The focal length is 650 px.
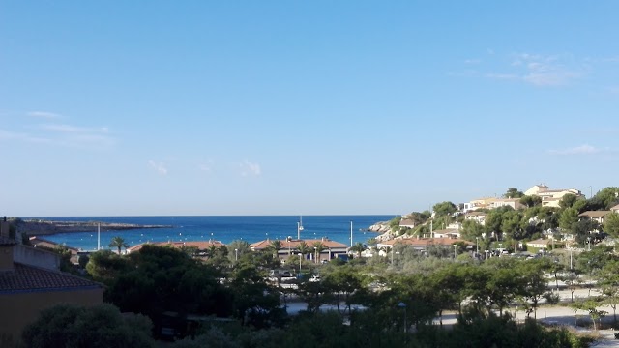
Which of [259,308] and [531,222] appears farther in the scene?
[531,222]

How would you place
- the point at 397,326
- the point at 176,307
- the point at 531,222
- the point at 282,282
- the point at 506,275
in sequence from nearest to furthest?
the point at 397,326, the point at 176,307, the point at 506,275, the point at 282,282, the point at 531,222

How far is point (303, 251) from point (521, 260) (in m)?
29.8

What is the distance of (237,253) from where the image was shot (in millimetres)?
57438

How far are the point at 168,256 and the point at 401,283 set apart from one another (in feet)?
34.1

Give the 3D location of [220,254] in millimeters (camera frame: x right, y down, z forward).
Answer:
(-7650, 6906, 55500)

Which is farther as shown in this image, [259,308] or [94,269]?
[94,269]

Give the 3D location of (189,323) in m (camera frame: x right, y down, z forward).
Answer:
(-3.72, 4.61, 20.03)

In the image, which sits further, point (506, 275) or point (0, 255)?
point (506, 275)

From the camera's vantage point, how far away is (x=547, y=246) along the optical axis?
6259 cm

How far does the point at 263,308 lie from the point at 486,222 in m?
54.0

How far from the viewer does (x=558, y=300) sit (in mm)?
33188

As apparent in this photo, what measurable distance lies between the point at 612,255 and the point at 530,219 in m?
28.6

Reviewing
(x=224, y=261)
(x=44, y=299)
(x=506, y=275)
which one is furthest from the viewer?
(x=224, y=261)

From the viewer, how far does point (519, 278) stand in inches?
1102

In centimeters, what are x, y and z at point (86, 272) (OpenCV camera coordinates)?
(-1050, 462, 3058)

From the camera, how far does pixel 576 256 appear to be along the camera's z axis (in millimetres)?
49156

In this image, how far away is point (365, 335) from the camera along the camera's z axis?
945 centimetres

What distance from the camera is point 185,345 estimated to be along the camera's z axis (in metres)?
10.4

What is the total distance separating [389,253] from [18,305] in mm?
53503

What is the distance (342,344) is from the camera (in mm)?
9234

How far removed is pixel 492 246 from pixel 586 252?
818 inches

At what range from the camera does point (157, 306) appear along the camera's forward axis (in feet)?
70.8
